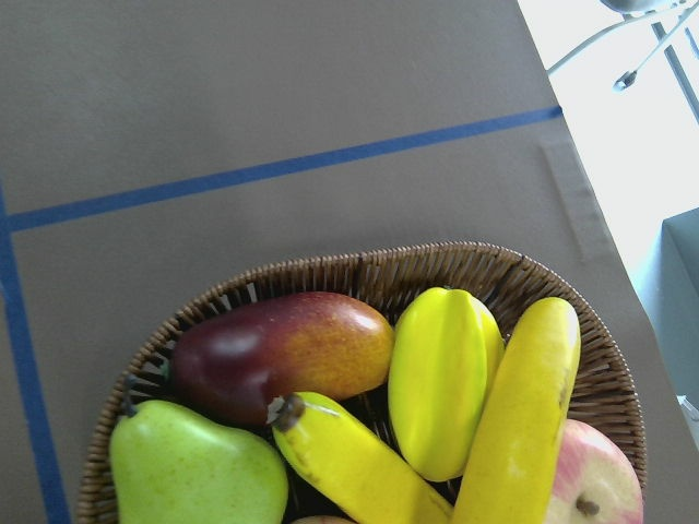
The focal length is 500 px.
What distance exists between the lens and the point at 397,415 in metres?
0.24

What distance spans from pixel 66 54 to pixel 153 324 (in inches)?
7.42

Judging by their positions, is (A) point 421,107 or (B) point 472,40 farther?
(B) point 472,40

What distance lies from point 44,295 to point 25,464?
0.09 m

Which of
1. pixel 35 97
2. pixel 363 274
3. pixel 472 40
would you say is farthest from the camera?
pixel 472 40

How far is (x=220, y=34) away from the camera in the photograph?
1.174 feet

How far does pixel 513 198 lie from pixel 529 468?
22.6 centimetres

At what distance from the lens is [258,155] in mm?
341

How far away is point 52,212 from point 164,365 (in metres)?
0.13

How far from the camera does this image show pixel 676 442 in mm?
360

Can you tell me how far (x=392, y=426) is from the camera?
0.25 m

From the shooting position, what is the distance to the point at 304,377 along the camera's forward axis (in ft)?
0.78

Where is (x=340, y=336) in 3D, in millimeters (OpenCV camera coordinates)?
(-5, 38, 248)

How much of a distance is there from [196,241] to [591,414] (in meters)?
0.26

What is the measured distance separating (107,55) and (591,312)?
353mm

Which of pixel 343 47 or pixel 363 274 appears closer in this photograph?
pixel 363 274

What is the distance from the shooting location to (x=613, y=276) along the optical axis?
1.256 ft

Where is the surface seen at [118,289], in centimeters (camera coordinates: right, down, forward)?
(-13.7, 1.8, 29.8)

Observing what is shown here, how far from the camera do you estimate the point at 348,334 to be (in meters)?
0.25

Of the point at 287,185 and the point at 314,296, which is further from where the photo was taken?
the point at 287,185

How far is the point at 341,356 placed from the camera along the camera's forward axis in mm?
246

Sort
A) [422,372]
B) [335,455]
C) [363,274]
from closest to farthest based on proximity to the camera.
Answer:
[335,455], [422,372], [363,274]

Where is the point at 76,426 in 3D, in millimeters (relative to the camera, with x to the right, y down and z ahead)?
(-149, 91, 275)
